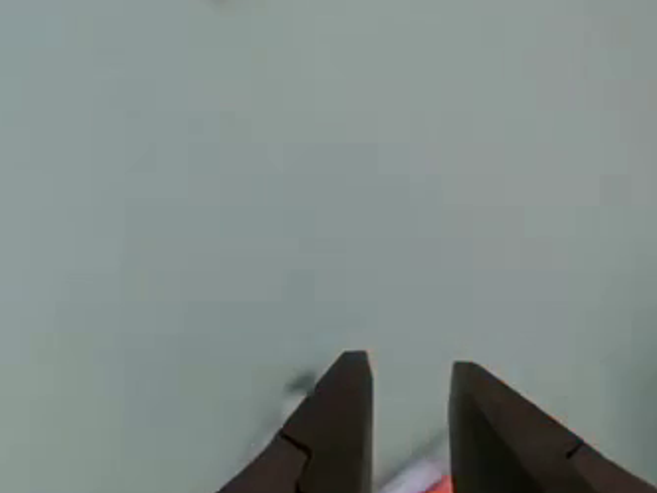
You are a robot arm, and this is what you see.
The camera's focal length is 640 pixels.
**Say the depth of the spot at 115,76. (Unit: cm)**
20.5 centimeters from the camera.

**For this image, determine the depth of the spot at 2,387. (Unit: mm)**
It's roughly 204 millimeters from the lens.

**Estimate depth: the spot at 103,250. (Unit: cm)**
Somewhere near 20.3 centimeters.

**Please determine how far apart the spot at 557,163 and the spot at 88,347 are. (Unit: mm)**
Just about 155 millimeters.

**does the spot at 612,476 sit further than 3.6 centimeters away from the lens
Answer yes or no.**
yes

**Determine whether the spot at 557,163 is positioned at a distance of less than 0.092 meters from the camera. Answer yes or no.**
no

